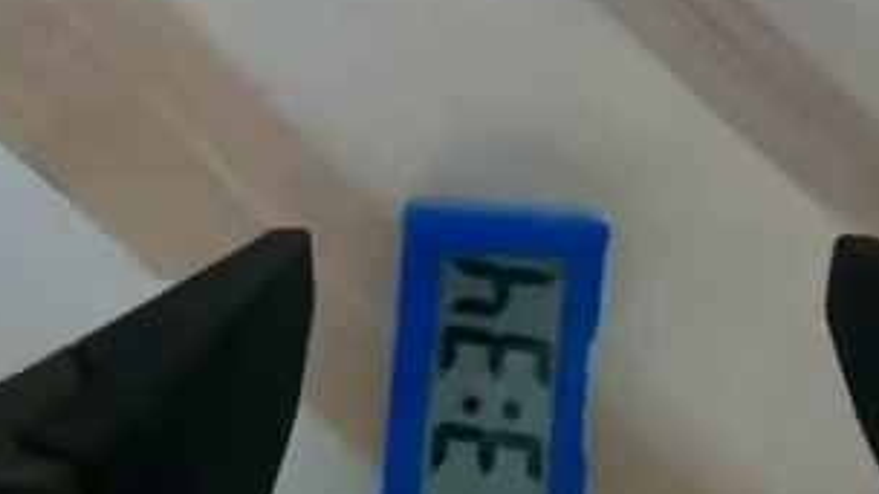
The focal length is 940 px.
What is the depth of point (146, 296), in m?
0.170
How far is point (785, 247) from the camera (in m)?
0.177
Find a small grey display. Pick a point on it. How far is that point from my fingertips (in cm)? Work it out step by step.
Where the fingertips would meet: at (579, 272), depth ≈ 10.9 cm
Small grey display: at (498, 391), depth ≈ 16.1 cm
Ahead = object depth - fingertip depth = 16.1 - 10.9 = 5.2 cm
Right of the fingertips ≈ -0.9 cm
Down from the fingertips ≈ 2.9 cm
Distance = √(ahead² + right² + down²) = √(5.2² + (-0.9)² + 2.9²) = 6.0 cm
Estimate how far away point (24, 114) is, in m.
0.168
